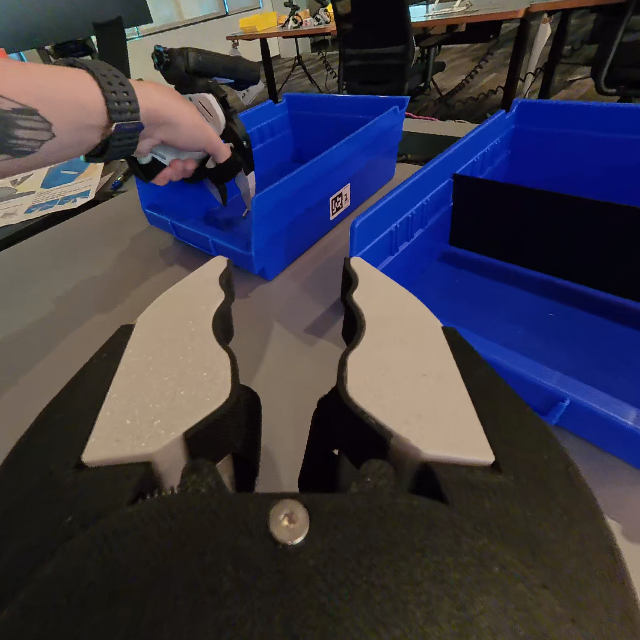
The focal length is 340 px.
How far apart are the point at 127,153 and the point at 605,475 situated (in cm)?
40.4

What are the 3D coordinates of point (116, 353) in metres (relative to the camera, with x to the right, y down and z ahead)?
(-0.049, 0.007, 0.080)

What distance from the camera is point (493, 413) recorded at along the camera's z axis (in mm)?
76

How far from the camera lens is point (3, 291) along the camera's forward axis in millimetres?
394

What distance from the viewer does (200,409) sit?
0.232ft

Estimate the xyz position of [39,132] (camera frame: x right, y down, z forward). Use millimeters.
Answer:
(-186, -124, 199)

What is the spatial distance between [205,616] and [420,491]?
4.2 centimetres

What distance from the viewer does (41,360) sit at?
31.1 centimetres

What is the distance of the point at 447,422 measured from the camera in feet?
0.242

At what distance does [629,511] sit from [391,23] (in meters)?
2.188

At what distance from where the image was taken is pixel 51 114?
200 millimetres

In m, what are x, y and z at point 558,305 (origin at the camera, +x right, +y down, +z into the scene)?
(0.189, -0.015, 0.296)

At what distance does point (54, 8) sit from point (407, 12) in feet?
9.345

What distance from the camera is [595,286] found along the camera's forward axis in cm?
29.7

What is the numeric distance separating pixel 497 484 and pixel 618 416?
164mm

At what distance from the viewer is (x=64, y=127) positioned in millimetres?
211

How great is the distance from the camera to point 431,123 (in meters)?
0.614
